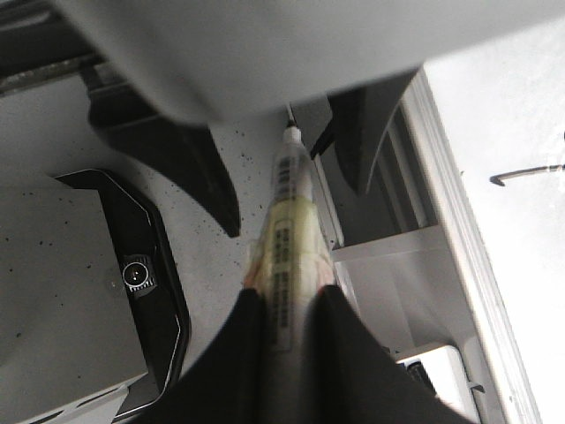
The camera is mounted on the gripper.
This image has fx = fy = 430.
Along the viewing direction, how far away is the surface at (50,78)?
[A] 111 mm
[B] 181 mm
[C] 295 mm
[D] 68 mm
A
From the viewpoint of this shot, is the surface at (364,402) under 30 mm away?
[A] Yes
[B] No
B
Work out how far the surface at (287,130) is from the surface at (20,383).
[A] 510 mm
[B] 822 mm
A
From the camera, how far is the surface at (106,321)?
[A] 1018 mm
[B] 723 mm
B
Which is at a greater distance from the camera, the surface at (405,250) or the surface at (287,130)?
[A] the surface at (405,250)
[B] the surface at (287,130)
A
